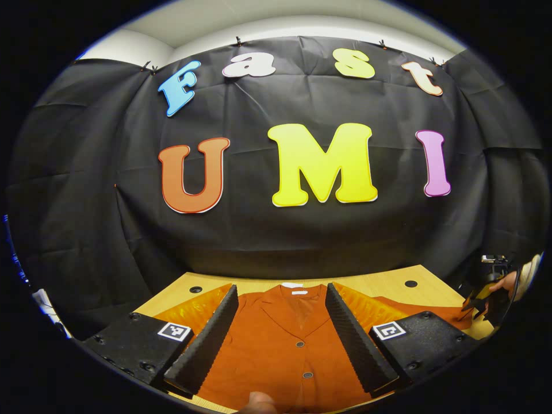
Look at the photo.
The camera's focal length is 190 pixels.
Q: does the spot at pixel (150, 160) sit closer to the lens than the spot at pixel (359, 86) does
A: No.
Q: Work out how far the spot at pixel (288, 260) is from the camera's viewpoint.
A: Approx. 596 mm.
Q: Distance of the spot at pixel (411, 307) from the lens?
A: Approx. 319 mm.
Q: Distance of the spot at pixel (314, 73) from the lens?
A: Approx. 499 mm.
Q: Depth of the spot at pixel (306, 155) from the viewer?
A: Approx. 515 mm.
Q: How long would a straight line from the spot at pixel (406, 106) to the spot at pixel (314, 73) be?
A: Approx. 369 mm.
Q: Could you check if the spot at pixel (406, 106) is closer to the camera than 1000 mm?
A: Yes.
